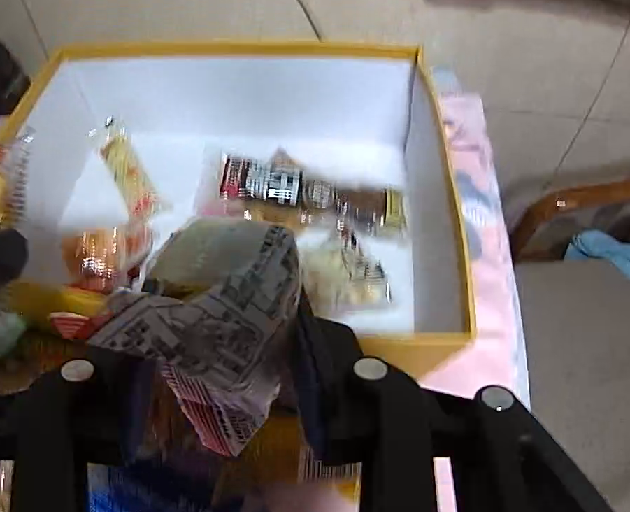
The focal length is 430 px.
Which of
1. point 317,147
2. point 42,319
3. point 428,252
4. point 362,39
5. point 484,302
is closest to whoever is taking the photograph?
point 42,319

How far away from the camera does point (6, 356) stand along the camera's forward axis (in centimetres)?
25.4

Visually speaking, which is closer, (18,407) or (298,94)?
(18,407)

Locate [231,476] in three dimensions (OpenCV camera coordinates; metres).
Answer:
(-0.043, 0.135, 0.233)

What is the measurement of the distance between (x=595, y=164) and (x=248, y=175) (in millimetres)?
674

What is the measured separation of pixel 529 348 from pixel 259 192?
48.7cm

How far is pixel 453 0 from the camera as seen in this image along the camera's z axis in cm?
40.2

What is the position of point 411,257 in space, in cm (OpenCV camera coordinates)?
(7.9, 0.3, 34.7)

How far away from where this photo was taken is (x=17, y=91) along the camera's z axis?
0.401 meters

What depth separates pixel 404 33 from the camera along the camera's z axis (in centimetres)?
44.5

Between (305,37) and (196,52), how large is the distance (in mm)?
186

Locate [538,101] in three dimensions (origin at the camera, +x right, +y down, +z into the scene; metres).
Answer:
(0.333, -0.201, 0.534)

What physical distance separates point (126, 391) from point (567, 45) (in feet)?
1.961

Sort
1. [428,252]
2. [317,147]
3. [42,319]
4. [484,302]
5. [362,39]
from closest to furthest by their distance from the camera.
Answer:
[42,319]
[428,252]
[484,302]
[317,147]
[362,39]

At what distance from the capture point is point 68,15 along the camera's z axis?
38.8 cm

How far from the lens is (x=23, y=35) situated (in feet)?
1.315

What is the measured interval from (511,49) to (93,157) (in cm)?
51.1

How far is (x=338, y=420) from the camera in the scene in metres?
0.079

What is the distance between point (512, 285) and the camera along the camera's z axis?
0.343 metres

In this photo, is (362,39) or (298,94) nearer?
(298,94)

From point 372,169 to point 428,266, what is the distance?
0.431ft

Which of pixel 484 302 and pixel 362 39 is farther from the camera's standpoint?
pixel 362 39

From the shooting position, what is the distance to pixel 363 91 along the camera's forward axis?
0.340 meters
